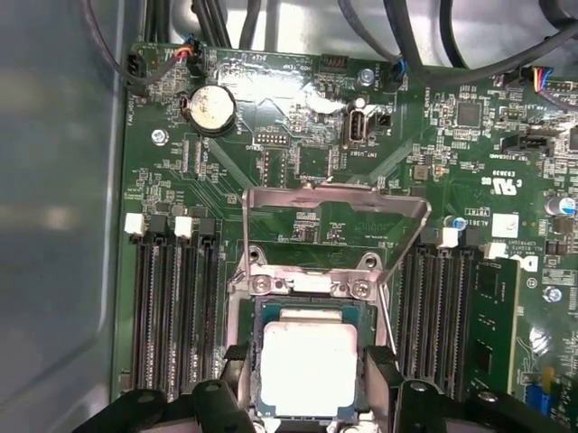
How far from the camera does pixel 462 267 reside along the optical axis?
0.171 metres

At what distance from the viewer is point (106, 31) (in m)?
0.149

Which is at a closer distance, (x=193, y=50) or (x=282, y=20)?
(x=193, y=50)

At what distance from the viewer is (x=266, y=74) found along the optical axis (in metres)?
0.170

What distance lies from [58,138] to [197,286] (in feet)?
0.273

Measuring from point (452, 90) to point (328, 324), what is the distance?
0.129 m

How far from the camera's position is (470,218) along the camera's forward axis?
17.6 centimetres

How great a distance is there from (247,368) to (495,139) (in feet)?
0.518

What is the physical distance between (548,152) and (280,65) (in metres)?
0.139

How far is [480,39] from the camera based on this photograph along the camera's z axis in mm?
188

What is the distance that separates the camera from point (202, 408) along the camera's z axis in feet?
0.302

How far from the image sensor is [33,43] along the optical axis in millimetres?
105

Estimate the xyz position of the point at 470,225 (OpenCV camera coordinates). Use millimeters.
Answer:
(90, 2, 176)

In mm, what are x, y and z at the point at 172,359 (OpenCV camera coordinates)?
(-55, 66, 168)

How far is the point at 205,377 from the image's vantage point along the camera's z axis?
0.554 ft

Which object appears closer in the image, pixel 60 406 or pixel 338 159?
pixel 60 406

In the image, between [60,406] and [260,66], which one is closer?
[60,406]
